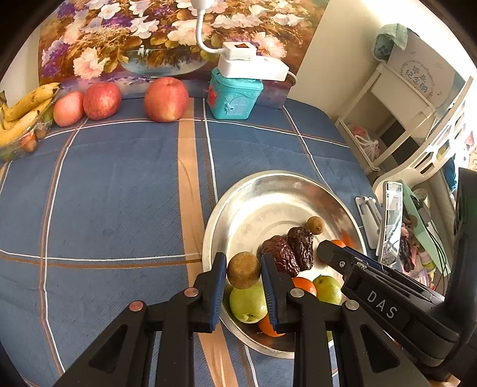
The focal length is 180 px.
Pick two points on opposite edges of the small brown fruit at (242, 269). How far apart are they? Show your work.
Physical size ≈ 2.5 cm
Edge pixels: (242, 251), (244, 289)
Size in pixels = √((244 - 242)² + (289 - 251)²) = 38 px
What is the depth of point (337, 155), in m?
0.365
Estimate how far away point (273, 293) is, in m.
0.076
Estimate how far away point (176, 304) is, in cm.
6.5
